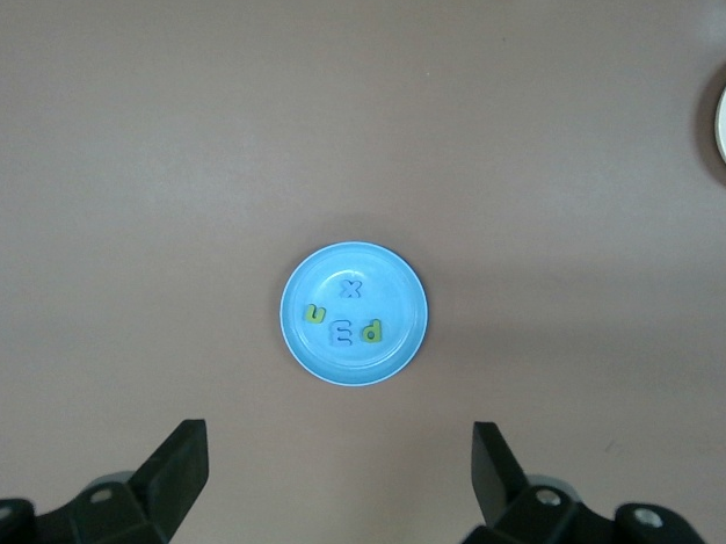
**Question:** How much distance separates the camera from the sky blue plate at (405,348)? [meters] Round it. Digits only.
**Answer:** 0.62

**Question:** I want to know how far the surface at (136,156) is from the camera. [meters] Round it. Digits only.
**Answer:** 0.61

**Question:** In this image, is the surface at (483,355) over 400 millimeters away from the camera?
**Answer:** Yes

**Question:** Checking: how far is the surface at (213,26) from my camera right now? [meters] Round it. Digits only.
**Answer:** 0.59

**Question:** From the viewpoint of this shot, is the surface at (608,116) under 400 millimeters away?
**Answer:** No

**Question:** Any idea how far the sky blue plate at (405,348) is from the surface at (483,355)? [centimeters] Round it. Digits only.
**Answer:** 12

